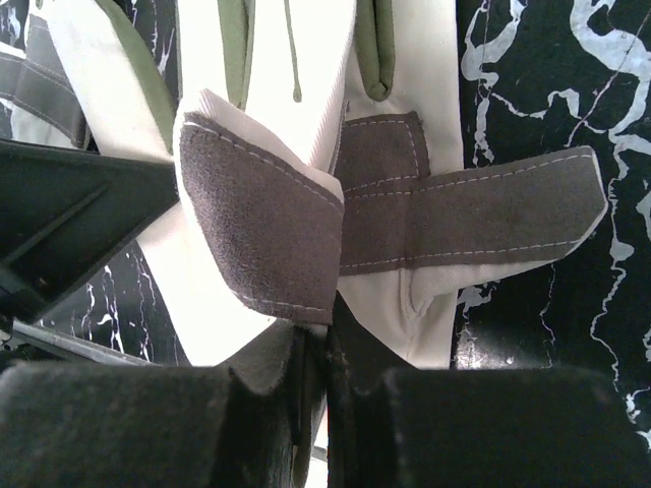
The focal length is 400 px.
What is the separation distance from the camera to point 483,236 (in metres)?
0.156

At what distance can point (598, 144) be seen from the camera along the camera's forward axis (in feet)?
0.476

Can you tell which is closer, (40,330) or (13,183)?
(13,183)

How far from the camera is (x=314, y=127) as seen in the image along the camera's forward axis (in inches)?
5.14

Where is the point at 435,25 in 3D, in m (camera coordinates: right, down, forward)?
(0.046, -0.093, 0.165)

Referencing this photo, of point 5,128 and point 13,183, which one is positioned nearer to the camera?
point 13,183

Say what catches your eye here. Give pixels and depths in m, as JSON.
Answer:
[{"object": "grey-brown cuff", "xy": [264, 224], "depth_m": 0.090}]

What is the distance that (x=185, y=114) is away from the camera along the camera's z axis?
76 millimetres

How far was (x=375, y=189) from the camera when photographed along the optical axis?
0.183 m

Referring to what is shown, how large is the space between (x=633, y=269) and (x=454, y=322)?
6.9 cm

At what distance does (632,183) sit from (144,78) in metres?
0.201

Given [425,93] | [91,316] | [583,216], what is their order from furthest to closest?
[91,316] > [425,93] > [583,216]

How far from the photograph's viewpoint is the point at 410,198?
0.575 feet

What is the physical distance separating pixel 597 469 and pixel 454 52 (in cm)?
16.9

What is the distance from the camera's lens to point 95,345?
0.344m

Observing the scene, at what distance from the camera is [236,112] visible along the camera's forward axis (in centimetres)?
8.3

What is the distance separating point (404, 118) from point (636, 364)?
0.431ft

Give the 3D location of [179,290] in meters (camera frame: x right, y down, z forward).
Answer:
(-0.068, 0.020, 0.186)
